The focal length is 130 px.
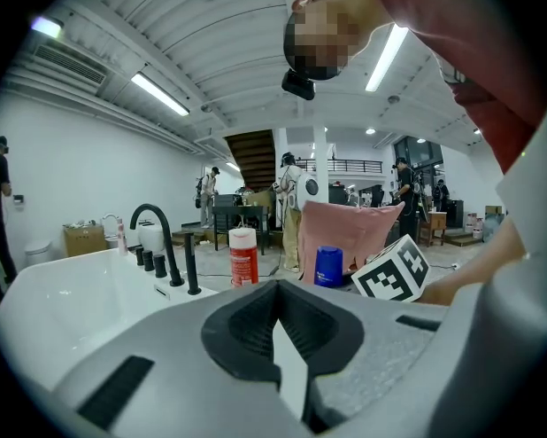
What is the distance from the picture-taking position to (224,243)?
9.755ft

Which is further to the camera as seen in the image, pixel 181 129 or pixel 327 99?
pixel 181 129

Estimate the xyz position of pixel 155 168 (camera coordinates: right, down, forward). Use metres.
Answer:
(-2.916, -1.219, 2.522)

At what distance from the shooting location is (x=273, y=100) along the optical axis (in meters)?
2.089

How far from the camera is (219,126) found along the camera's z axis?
2.856 m

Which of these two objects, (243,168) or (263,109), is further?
(243,168)

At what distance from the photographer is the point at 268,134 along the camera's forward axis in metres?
3.124

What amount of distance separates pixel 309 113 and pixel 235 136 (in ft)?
6.566

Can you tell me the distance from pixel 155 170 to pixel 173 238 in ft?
5.951

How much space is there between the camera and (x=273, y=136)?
3152 millimetres

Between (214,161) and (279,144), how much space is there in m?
3.139

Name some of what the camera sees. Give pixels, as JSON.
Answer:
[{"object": "blue bottle", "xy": [328, 267]}]

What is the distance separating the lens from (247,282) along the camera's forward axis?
281 mm

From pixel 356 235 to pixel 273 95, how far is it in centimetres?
277.2

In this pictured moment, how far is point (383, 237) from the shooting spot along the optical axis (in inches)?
26.75

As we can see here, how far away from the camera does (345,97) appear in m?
1.766

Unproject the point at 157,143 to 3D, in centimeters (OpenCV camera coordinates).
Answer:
(-290.9, -186.1, 243.1)

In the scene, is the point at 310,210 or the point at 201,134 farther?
the point at 201,134
